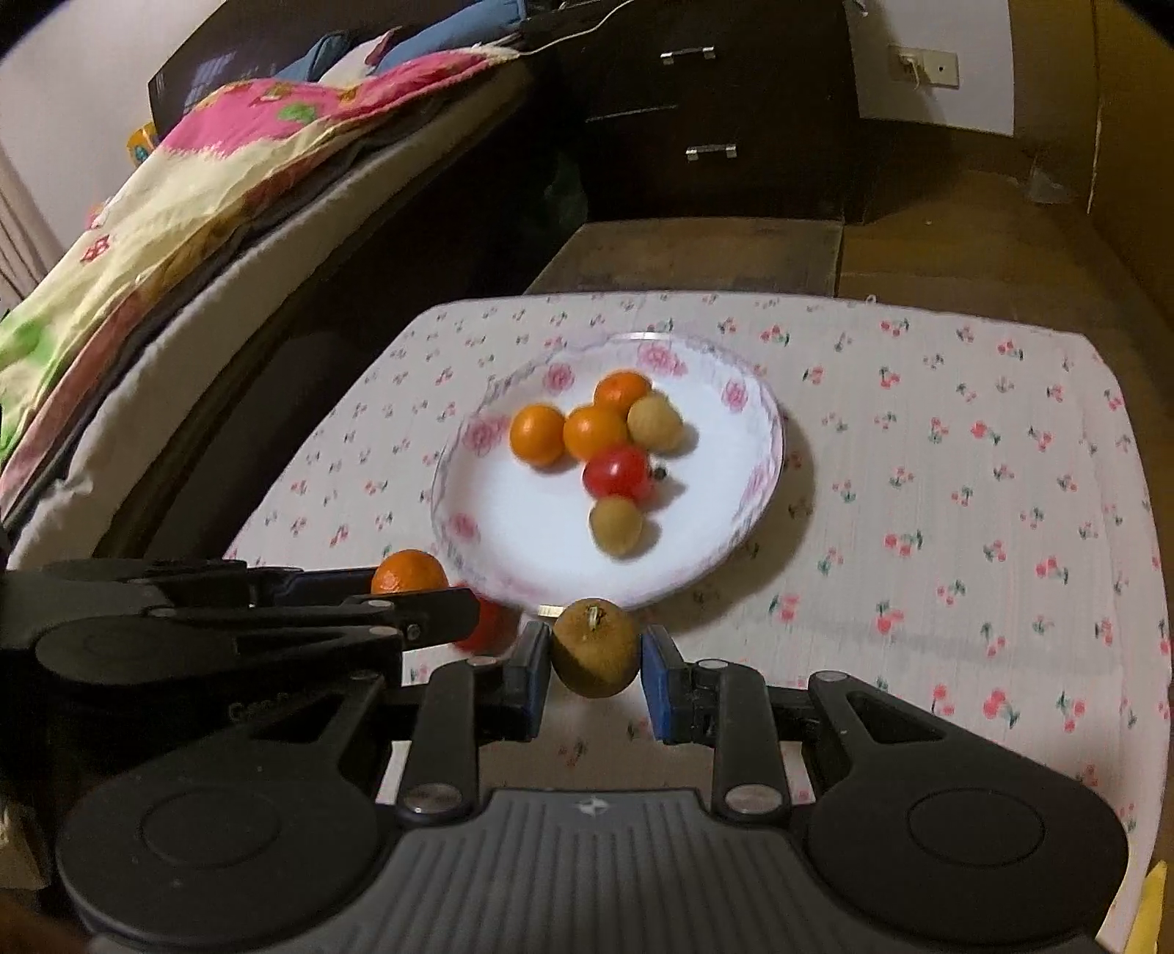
[request] Is the dark dresser to the right of the white floral plate seen at (511, 528) or to the left of it, in the image?
[reply] right
[request] is the dark dresser closer to the camera than the orange seen at (536, 432) or farther? one word please
[reply] farther
[request] Would the gripper, opening to 0.7 inches, be too small for the orange seen at (536, 432)? Return a boolean.
[reply] true
[request] Does the red tomato seen at (617, 472) come in narrower than 0.4 inches? Return a boolean.
[reply] false
[request] Looking at the white floral plate seen at (511, 528), would the dark dresser have to come closer to the camera or go farther from it to end up there?
[reply] closer
[request] For moving the dark dresser to the orange seen at (536, 432), state the direction in the image: up or down.
[reply] down
[request] In comparison to the dark dresser, how is the red tomato seen at (617, 472) placed relative to the camera: farther or closer?
[reply] closer
[request] Is the dark dresser down or up from the white floral plate seen at (511, 528), going by the image?
[reply] up
